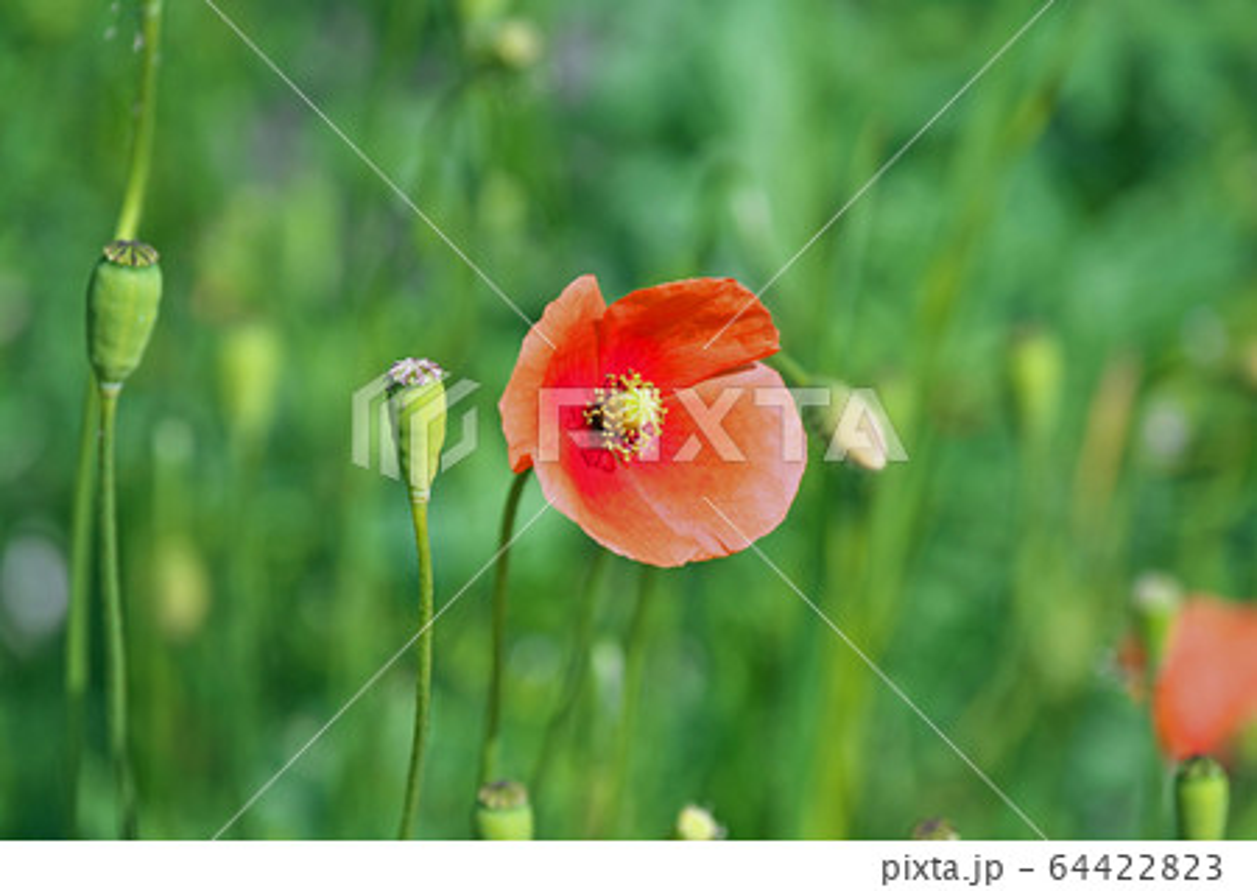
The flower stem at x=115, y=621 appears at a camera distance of 12 inches.
